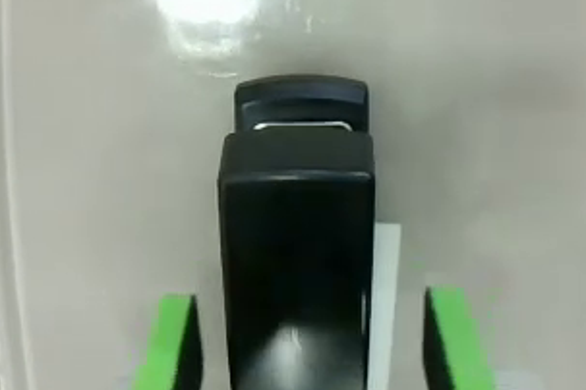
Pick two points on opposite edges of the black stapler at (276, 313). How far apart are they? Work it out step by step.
Physical span ~ 2.7 cm
Edges: (225, 313), (370, 313)
Span in the image = 370 - 225 = 145 px
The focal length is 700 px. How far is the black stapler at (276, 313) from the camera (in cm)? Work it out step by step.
Distance = focal length * physical span / span in the image = 700 * 2.7 / 145 = 13.0 cm
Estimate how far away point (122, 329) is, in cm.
18.7
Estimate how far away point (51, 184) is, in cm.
18.2
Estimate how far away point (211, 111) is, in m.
0.177
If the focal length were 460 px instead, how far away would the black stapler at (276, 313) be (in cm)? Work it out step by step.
Distance = focal length * physical span / span in the image = 460 * 2.7 / 145 = 8.6 cm
